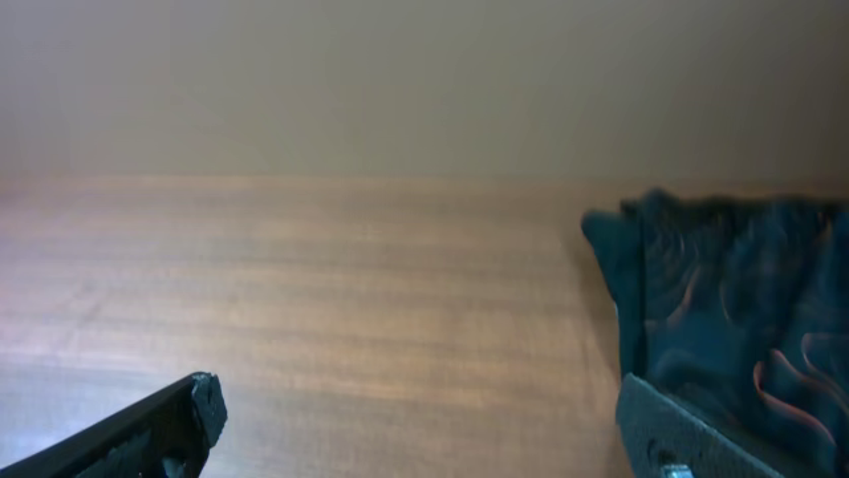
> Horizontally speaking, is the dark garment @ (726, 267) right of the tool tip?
yes
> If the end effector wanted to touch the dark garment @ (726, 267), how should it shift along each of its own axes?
right by 26.7 cm, down by 10.8 cm and forward by 26.0 cm
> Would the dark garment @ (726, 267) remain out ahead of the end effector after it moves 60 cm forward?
no
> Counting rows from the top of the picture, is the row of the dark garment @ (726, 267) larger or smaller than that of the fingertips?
smaller
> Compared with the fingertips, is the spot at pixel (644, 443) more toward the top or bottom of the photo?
bottom
